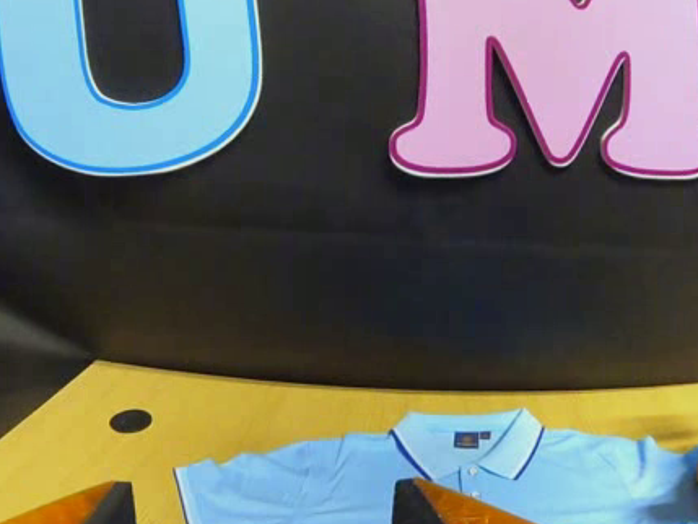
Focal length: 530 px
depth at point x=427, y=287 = 535 millimetres.
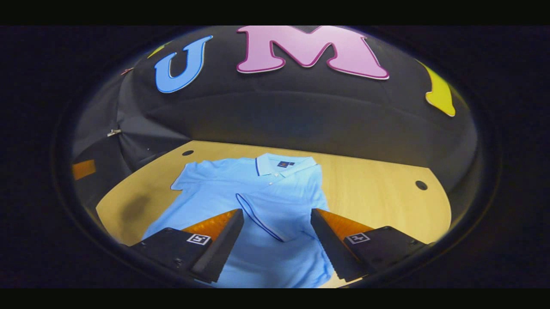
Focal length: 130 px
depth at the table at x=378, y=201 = 227 millimetres.
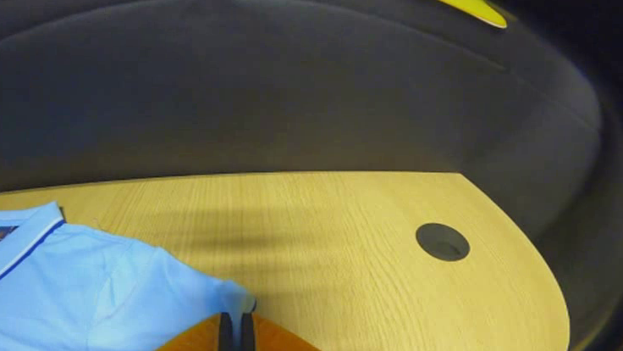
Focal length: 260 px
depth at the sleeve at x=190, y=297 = 127 millimetres.
